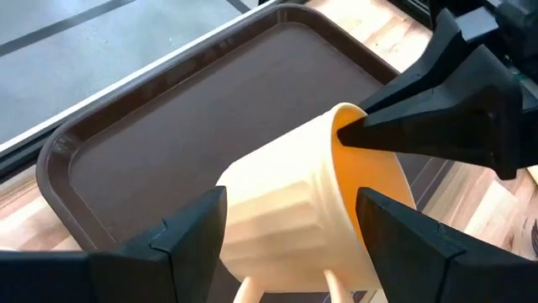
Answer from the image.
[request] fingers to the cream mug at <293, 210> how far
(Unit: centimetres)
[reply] 0.4
